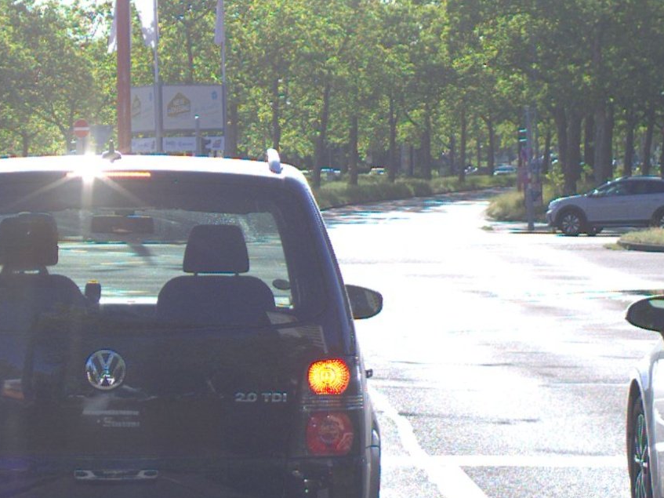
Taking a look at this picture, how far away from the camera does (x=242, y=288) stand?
8.09 m

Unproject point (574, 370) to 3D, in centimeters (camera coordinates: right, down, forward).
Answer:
(208, 104, 2327)

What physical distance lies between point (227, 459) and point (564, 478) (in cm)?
653

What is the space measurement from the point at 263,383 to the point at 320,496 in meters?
0.37

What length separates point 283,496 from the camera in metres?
7.98

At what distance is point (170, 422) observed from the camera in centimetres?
806

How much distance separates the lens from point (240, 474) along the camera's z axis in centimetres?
799

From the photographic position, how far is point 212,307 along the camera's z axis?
9742 millimetres

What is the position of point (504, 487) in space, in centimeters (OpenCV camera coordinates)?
(89, 122, 1394)

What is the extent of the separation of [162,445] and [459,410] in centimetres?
1083

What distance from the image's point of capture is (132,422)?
8009 millimetres

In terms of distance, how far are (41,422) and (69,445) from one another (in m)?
0.40

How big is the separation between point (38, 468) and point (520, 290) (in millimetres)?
32332

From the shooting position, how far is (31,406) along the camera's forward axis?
7.96m

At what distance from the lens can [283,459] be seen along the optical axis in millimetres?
8010

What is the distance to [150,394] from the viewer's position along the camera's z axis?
7956mm

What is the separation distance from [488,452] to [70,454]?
7820 millimetres

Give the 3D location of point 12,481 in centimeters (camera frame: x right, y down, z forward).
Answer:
(-95, 68, 795)
